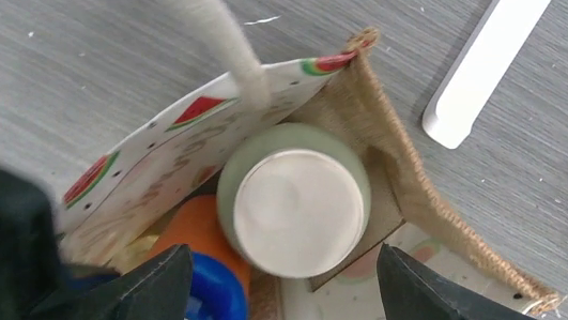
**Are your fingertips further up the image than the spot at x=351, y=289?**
yes

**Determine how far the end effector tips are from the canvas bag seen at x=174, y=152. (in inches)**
3.2

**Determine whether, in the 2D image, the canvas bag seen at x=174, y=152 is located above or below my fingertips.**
above

